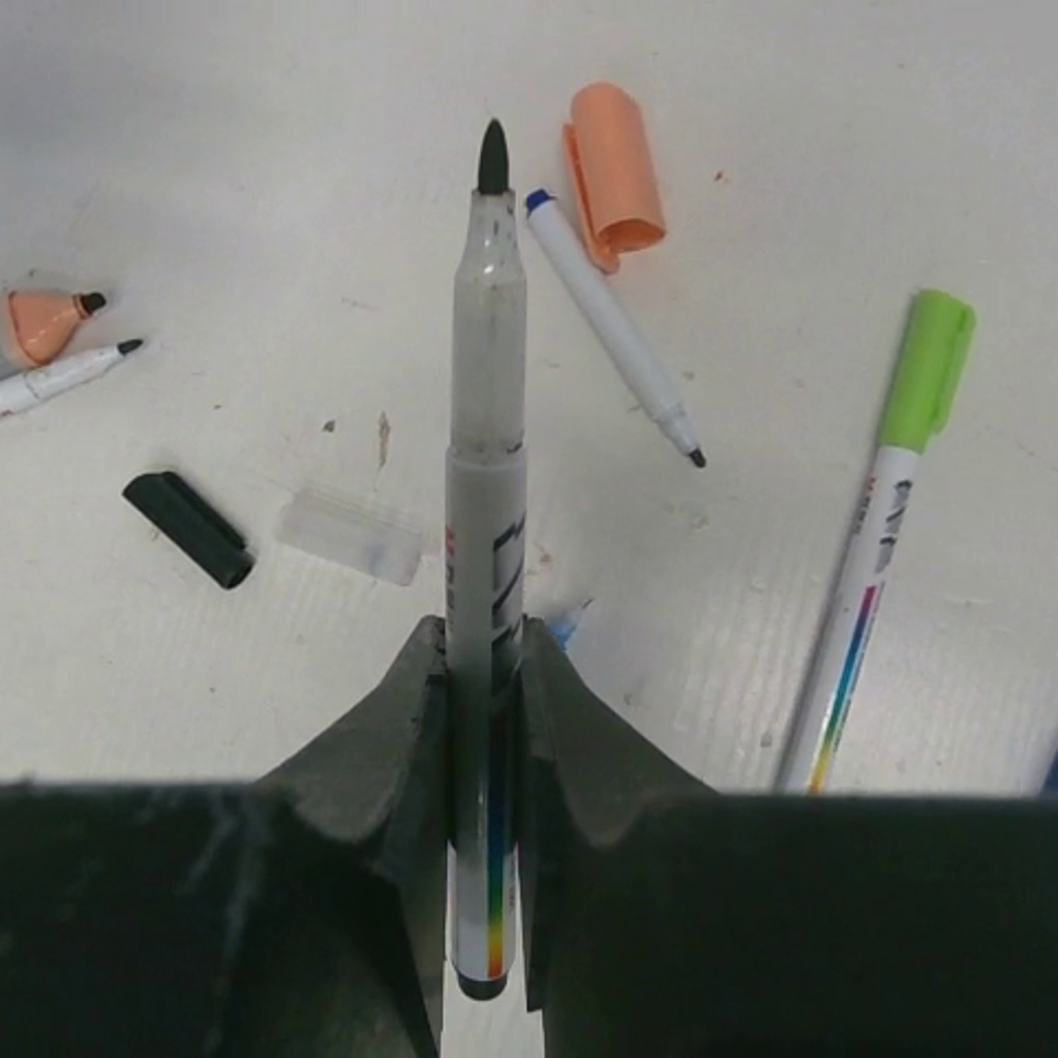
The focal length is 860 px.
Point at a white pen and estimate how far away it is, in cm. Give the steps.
Position in the image: (646, 375)
Edges: (529, 197), (704, 464)
Size in pixels = √((704 - 529)² + (464 - 197)²) = 319 px
Physical size ≈ 8.7 cm
Depth = focal length × physical size / size in pixels = 860 × 8.7 / 319 = 23.5 cm
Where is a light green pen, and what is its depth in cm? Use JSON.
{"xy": [940, 325], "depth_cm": 21.3}
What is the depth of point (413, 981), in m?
0.071
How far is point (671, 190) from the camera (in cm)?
23.6
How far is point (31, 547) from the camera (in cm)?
25.7
